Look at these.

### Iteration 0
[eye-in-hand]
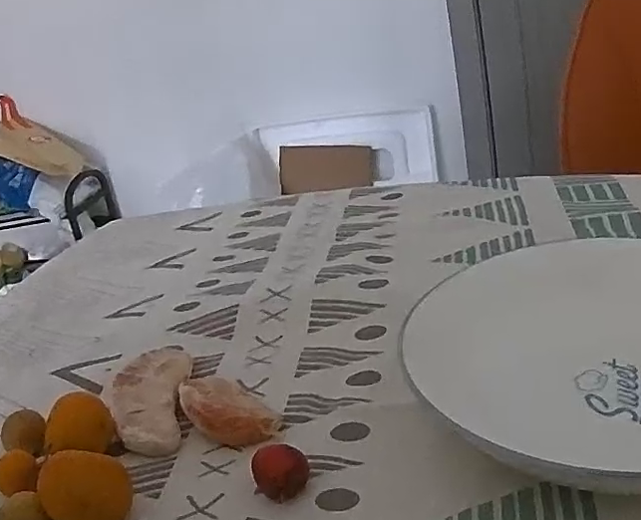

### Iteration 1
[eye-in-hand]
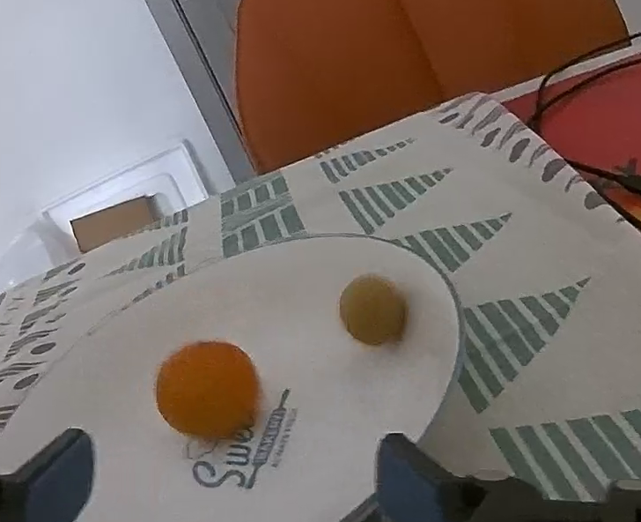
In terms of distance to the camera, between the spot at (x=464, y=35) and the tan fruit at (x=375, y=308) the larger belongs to the spot at (x=464, y=35).
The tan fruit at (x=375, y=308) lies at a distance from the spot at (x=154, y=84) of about 156.5cm.
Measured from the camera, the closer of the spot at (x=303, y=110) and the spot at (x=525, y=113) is the spot at (x=525, y=113).
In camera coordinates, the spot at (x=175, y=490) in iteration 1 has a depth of 24.9cm.
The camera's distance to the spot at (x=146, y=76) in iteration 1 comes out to 165.7cm.
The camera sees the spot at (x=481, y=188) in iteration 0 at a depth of 63.2cm.
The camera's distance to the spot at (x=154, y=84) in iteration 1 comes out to 167.0cm.
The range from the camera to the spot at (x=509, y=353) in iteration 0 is 36.9cm.
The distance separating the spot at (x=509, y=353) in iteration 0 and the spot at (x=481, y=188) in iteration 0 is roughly 28.7cm.
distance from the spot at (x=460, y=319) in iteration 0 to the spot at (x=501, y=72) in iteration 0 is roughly 150.9cm
